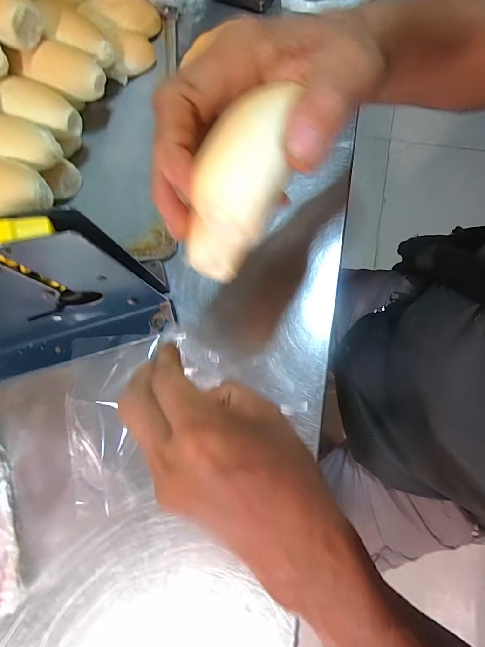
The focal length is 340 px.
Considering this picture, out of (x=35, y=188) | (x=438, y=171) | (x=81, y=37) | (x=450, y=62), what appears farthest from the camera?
(x=438, y=171)

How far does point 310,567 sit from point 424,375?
0.226 metres

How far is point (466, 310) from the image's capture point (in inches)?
10.93

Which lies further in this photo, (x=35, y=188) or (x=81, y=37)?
(x=81, y=37)

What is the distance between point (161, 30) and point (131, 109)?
98 mm

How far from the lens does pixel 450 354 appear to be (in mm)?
293

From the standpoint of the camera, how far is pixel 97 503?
0.302 meters

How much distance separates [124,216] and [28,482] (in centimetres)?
25.5

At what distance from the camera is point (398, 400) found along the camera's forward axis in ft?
1.206

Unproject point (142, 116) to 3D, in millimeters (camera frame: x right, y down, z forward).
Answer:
(-106, -229, 385)

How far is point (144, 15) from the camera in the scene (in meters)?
0.379

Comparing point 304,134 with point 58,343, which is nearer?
point 304,134

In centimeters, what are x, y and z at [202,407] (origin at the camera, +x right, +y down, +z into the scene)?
(-1.8, 4.4, 18.3)

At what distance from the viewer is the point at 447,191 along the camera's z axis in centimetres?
113.9

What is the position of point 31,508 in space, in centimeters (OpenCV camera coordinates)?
(-17.0, 15.3, 31.1)

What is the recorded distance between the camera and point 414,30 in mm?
190

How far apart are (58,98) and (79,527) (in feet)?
1.265

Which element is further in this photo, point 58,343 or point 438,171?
point 438,171

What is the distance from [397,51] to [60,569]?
1.453 ft

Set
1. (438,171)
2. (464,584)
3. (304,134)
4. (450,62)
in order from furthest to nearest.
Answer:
(438,171), (464,584), (450,62), (304,134)

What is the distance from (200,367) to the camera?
1.018ft

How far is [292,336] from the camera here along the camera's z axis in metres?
0.310

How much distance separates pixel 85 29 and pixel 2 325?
292 mm
